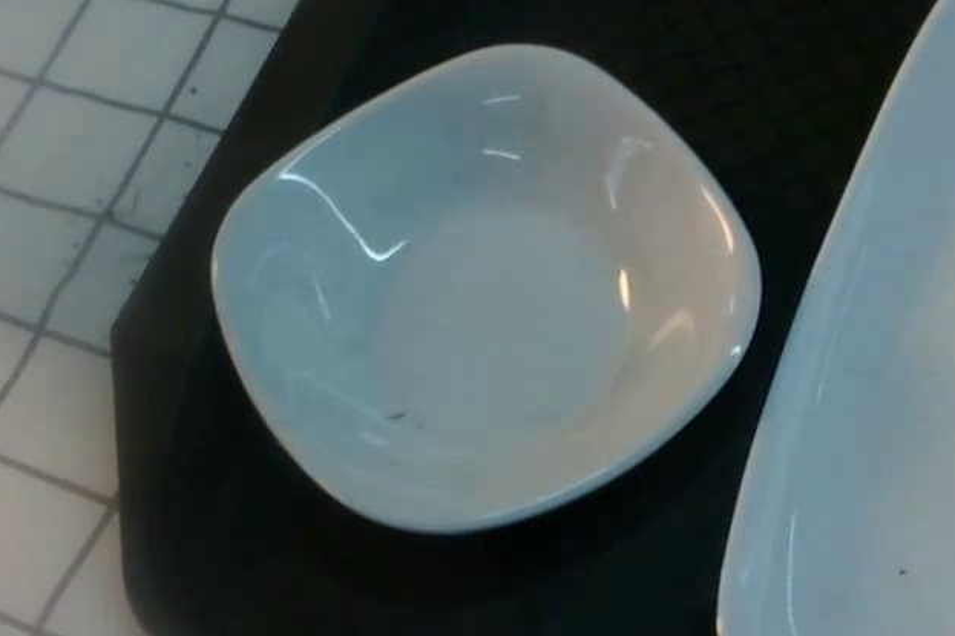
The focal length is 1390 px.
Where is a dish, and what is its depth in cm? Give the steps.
Position in the image: (485, 275)
Opposite edges: (275, 433), (692, 155)
Span in pixels = sqrt((692 - 275)^2 + (433 - 155)^2) = 501 px
Real span: about 13.0 cm
Distance = focal length * real span / span in pixels = 1390 * 13.0 / 501 = 36.1 cm
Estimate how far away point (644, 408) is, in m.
0.338
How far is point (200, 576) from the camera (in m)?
0.361
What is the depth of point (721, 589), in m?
0.319
